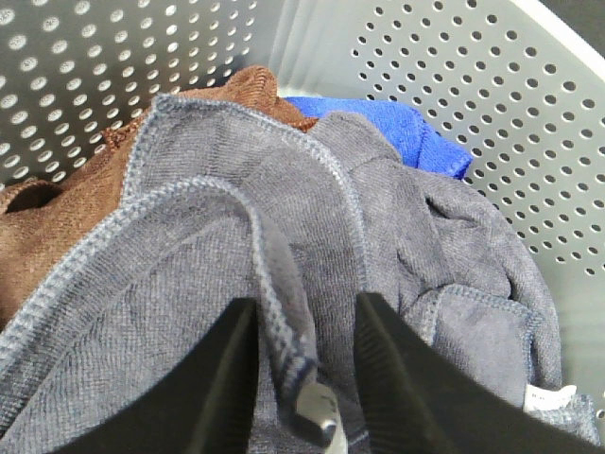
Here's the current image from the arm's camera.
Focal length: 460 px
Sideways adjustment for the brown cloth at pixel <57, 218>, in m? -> 0.088 left
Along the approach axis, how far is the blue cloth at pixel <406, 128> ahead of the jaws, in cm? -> 14.0
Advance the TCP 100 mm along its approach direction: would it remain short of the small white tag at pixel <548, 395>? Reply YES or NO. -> NO
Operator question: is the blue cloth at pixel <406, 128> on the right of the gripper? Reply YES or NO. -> YES
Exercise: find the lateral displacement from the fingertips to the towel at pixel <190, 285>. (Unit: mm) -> 34 left
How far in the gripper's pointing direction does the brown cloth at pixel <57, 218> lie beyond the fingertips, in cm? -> 5.8
